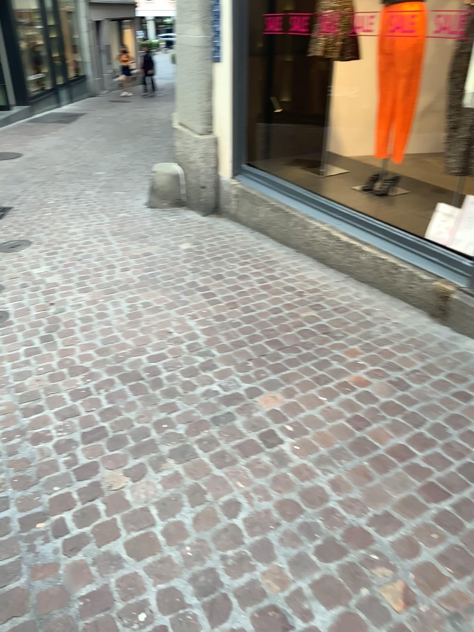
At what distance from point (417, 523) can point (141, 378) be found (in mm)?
1418

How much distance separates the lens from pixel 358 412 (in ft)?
7.45

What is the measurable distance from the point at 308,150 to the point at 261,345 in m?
2.69

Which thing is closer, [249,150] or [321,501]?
[321,501]

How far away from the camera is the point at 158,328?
9.96ft

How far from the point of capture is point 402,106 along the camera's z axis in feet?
11.6

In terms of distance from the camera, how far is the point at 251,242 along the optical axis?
4277 millimetres

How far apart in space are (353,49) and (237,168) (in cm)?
133

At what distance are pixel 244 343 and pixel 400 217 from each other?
144 cm

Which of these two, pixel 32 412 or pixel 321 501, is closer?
pixel 321 501

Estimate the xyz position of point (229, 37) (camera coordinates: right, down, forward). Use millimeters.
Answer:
(-51, -2187, 4215)

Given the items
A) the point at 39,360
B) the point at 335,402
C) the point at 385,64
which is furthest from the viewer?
the point at 385,64

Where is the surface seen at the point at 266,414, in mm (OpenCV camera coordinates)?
(134, 462, 2293)

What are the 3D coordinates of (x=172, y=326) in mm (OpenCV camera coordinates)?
(-368, 98, 3057)

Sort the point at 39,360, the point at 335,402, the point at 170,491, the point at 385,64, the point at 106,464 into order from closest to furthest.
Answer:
the point at 170,491 → the point at 106,464 → the point at 335,402 → the point at 39,360 → the point at 385,64

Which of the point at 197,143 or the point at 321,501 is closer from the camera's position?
the point at 321,501

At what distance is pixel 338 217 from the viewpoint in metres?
3.67

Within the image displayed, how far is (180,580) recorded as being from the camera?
1.58 m

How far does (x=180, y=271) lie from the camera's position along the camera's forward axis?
3.78m

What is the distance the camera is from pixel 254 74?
4414 millimetres

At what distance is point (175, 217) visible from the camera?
4895 millimetres

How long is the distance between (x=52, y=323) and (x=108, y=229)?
5.57 feet

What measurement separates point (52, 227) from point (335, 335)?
3079mm
